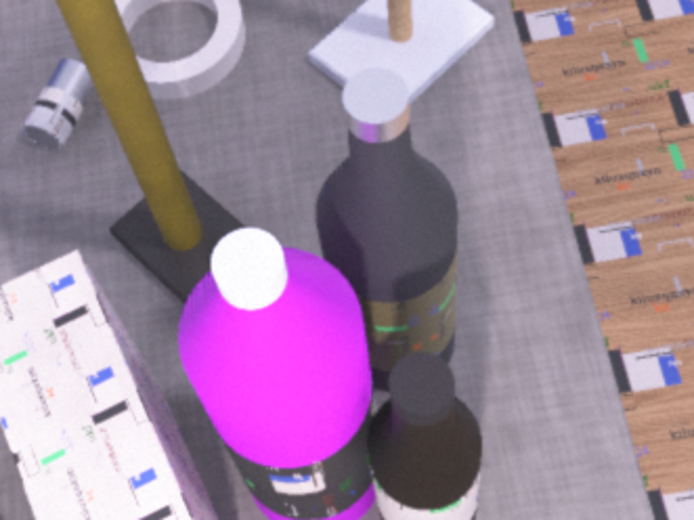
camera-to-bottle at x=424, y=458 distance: 62 centimeters.
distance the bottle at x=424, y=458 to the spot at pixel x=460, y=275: 25 centimeters.
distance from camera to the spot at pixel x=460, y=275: 85 centimeters.
